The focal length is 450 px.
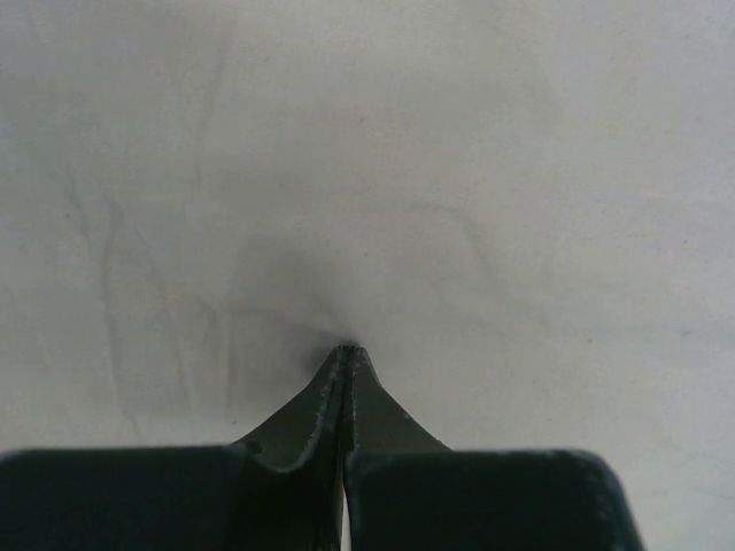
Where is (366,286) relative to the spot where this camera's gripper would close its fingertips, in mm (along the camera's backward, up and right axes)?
(7, 22, 6)

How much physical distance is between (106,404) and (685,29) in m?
0.208

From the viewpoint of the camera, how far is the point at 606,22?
123 millimetres

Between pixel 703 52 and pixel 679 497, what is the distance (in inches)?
8.17

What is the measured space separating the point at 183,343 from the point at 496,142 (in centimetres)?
11.2

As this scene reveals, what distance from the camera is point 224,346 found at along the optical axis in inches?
5.52

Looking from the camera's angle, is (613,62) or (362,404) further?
(613,62)

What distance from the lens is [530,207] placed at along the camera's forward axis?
14.2 cm

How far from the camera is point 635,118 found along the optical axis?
0.137 m

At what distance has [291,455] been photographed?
68mm

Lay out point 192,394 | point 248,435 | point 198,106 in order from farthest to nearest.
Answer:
point 192,394
point 198,106
point 248,435

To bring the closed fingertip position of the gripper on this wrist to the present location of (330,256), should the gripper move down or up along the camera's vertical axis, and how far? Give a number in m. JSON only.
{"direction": "up", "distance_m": 0.031}

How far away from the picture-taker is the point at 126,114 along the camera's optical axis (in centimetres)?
10.9

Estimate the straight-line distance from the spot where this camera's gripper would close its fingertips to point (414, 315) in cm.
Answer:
2.5

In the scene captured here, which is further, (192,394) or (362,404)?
(192,394)

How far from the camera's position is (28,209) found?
4.47 inches

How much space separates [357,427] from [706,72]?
0.148m

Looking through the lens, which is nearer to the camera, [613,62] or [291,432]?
[291,432]

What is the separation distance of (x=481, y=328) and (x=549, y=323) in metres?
0.026

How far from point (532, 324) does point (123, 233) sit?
13.4 cm

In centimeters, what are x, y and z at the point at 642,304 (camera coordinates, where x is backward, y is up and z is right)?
(-16.8, -1.0, 10.1)

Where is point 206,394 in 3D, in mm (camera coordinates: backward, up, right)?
(-146, -38, -55)

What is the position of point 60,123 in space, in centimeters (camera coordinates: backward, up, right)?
(-10.8, 3.8, -7.6)

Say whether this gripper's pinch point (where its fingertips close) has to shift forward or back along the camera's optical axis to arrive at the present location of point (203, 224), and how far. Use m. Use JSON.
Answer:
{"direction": "back", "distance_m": 0.024}

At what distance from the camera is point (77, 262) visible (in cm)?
12.1

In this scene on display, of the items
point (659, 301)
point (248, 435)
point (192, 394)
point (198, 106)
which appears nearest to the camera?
point (248, 435)

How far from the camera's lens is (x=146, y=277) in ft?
0.416
